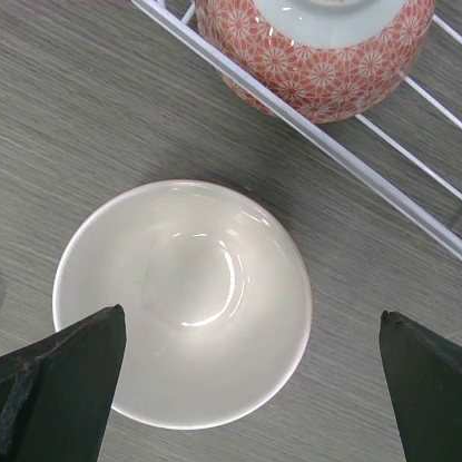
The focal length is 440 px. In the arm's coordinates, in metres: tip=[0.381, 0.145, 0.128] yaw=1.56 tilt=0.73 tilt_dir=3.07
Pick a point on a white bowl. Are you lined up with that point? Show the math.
White bowl: pixel (204, 269)
Going straight down, the gripper lands at: (244, 273)
Error right in the image ≈ -0.023 m
Error up in the image ≈ 0.001 m
Image right, in the arm's axes = (cos(yaw), sin(yaw)) = (cos(1.56), sin(1.56)) = (0.011, 1.000)
Image up, in the arm's axes = (-sin(yaw), cos(yaw)) = (-1.000, 0.011)
Move = error right × image right + error up × image up = -0.023 × (0.011, 1.000) + 0.001 × (-1.000, 0.011) = (-0.001, -0.023) m
Goal = tip + move = (0.381, 0.145) + (-0.001, -0.023) = (0.380, 0.122) m
Length of the move = √((-0.001)² + (-0.023)²) = 0.023 m
Lined up (within 0.02 m)? 0.023 ≥ 0.02, so no
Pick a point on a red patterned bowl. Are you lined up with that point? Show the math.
Red patterned bowl: pixel (332, 56)
Going straight down, the gripper lands at: (244, 273)
Error right in the image ≈ 0.034 m
Error up in the image ≈ 0.099 m
Image right, in the arm's axes = (cos(yaw), sin(yaw)) = (cos(1.56), sin(1.56)) = (0.011, 1.000)
Image up, in the arm's axes = (-sin(yaw), cos(yaw)) = (-1.000, 0.011)
Move = error right × image right + error up × image up = 0.034 × (0.011, 1.000) + 0.099 × (-1.000, 0.011) = (-0.099, 0.035) m
Goal = tip + move = (0.381, 0.145) + (-0.099, 0.035) = (0.282, 0.180) m
Length of the move = √((-0.099)² + 0.035²) = 0.105 m
Lined up (within 0.02 m)? 0.105 ≥ 0.02, so no
